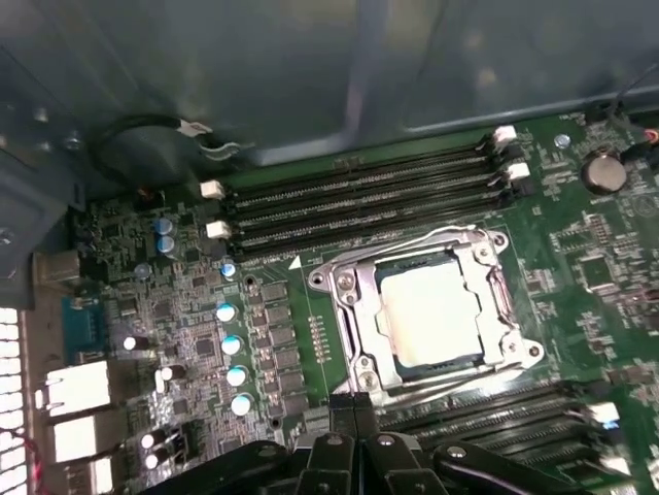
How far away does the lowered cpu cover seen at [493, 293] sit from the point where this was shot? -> 19.6 centimeters
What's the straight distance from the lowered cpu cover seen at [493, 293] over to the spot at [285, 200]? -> 11.1 centimeters
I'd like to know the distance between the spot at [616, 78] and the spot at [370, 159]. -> 13.1 centimeters
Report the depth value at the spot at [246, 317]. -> 19.4 centimeters
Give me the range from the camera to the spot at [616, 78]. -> 20.6 centimeters
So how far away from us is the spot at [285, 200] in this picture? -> 20.5 centimeters
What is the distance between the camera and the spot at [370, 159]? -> 21.4 centimeters
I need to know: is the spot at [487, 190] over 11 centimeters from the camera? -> Yes
